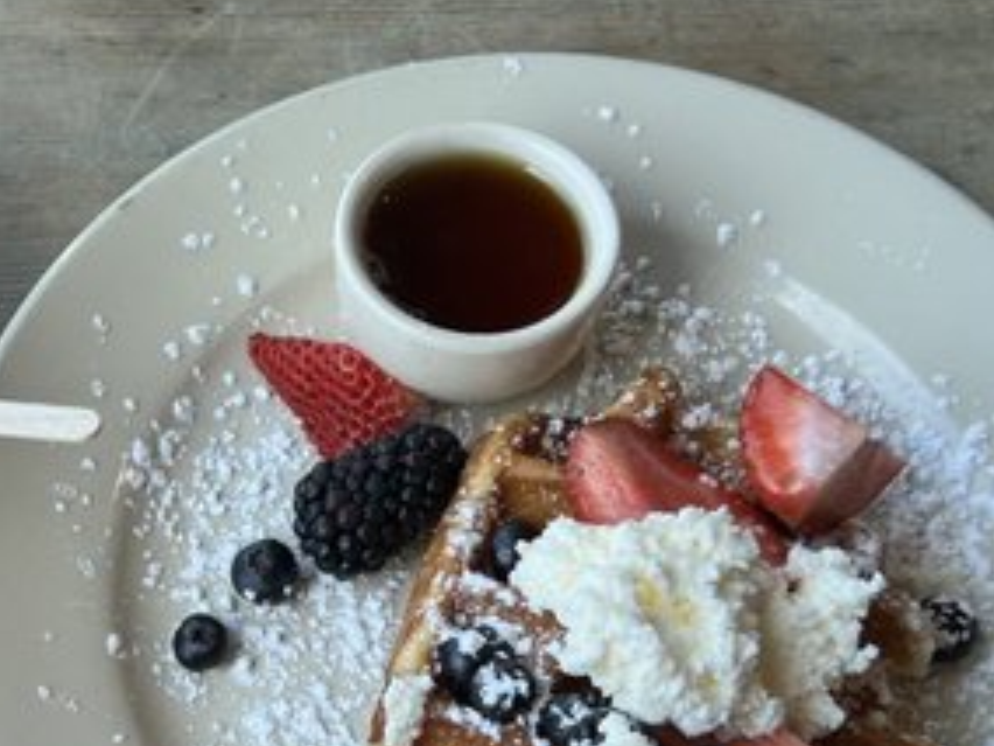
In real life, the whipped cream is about 65 millimeters long.
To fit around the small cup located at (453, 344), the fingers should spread 59 millimeters.
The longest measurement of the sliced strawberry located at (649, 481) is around 43 millimeters.
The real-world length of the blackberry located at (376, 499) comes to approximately 37 millimeters.
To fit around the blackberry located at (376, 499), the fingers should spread 21 millimeters.
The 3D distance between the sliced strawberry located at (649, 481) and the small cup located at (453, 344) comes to 54 millimeters.
